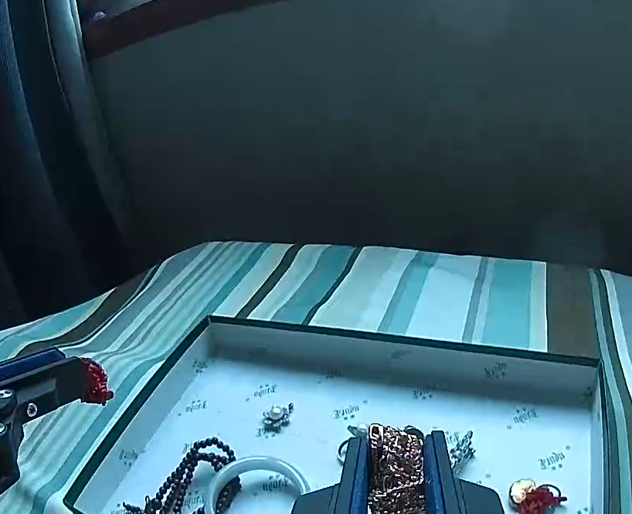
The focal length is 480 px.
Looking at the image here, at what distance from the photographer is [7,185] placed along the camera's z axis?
76.5cm

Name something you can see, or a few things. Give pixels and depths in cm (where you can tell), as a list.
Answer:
- white bangle [256,501]
- rose-gold chain [395,474]
- tray [392,346]: 35.1 cm

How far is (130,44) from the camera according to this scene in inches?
32.04

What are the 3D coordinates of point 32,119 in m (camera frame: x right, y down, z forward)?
(-0.538, -0.275, 0.752)

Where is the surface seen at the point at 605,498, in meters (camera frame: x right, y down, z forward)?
(0.156, 0.129, 0.198)

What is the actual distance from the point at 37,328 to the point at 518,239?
748 mm

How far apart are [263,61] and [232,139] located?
0.523 feet

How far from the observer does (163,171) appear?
3.078 ft

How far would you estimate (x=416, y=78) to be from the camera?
2.192ft

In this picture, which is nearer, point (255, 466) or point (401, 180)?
point (255, 466)

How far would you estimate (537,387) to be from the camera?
12.18 inches

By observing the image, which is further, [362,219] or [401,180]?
[362,219]

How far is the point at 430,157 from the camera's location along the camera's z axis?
72.1 centimetres

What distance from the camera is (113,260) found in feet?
3.17

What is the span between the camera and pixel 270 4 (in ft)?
2.26

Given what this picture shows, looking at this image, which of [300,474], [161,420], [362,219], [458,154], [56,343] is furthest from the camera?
[362,219]

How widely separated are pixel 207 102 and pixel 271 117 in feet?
0.44

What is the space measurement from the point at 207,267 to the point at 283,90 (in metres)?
0.33
